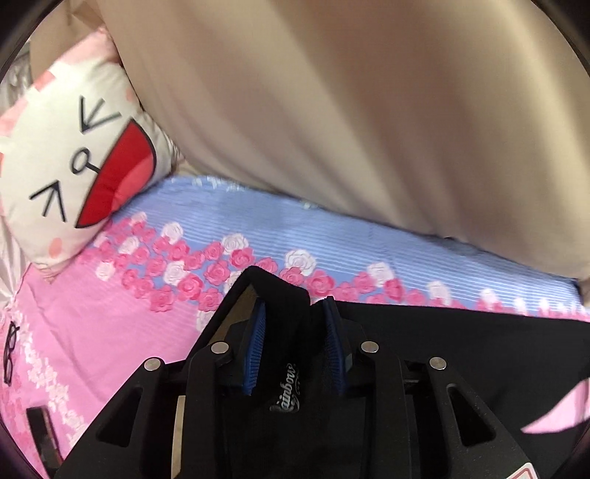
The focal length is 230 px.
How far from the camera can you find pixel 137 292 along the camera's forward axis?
22.6 centimetres

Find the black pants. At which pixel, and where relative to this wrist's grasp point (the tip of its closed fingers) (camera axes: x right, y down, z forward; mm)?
[461, 339], offset (180, 66, 54)

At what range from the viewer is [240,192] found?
35.7 cm

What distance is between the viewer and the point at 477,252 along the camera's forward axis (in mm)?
293

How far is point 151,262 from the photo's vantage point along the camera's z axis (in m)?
0.257

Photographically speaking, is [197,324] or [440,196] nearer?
[197,324]

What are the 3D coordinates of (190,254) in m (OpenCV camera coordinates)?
(-0.135, 0.009, 0.272)

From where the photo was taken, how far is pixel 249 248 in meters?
0.284

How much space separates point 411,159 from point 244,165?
235 mm

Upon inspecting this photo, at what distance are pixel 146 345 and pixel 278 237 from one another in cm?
21.1

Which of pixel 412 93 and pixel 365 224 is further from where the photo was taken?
pixel 365 224

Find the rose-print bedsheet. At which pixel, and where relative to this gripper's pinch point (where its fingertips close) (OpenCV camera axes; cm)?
(229, 217), offset (-9.6, -7.8, 19.0)

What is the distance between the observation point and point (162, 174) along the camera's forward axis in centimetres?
34.6

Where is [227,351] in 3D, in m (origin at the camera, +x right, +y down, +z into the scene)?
(-0.025, 0.038, 0.073)

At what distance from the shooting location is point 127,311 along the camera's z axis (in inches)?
8.15

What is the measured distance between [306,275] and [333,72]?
0.725ft

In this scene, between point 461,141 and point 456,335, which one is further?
point 456,335

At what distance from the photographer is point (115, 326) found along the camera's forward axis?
19.1 centimetres

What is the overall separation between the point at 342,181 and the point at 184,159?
29.0 cm
